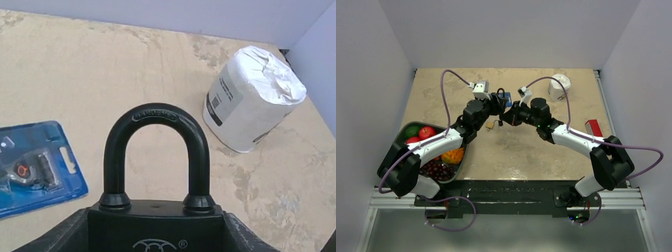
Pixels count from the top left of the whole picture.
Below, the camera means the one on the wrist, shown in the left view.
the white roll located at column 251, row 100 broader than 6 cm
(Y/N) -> Y
